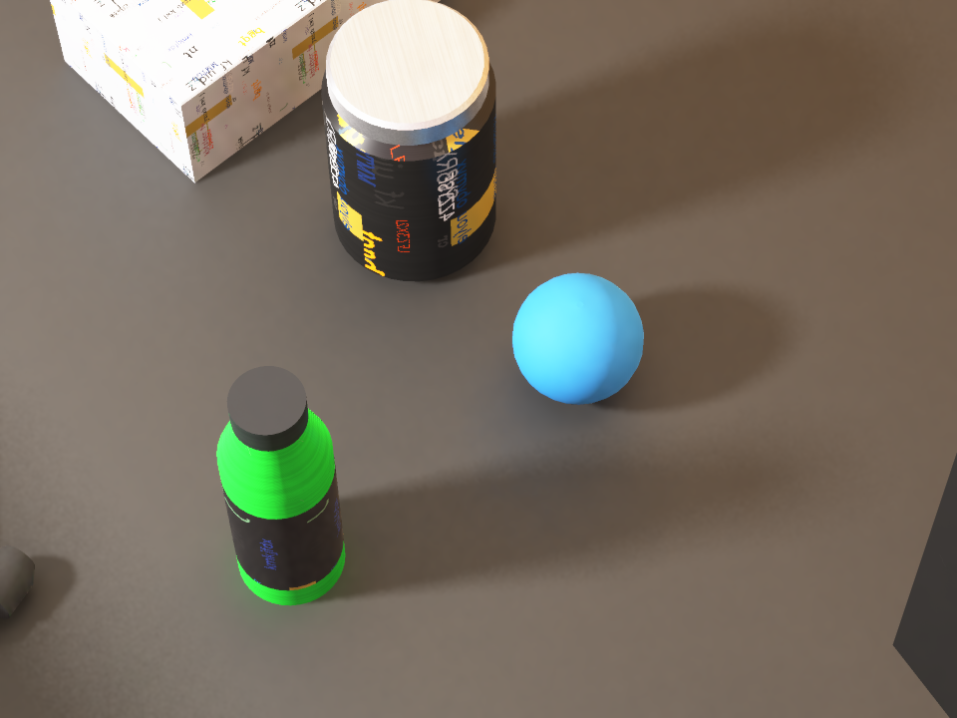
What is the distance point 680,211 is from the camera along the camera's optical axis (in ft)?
3.83

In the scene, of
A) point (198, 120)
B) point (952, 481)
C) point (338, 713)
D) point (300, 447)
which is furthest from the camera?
point (198, 120)

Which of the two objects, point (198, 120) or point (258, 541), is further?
point (198, 120)

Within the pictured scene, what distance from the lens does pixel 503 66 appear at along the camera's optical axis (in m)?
1.21

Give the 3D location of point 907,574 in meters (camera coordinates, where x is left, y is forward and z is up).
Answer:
(-0.181, 1.073, -0.091)

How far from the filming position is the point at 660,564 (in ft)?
3.53

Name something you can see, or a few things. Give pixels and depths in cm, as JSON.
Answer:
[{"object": "bottle", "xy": [280, 489], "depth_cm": 98.2}]

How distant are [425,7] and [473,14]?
15.2cm

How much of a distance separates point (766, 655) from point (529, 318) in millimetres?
173

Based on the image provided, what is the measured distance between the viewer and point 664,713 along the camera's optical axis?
104.3 cm

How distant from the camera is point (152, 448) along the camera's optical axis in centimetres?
110.6

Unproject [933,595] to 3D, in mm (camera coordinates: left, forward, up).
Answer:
(-162, 906, -84)

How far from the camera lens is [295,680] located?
3.448 feet

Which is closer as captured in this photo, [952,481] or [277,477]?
[952,481]

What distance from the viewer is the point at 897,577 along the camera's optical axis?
107.3 cm

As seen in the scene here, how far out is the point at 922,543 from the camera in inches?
42.54

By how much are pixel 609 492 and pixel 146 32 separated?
293 millimetres

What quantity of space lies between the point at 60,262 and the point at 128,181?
0.171 ft
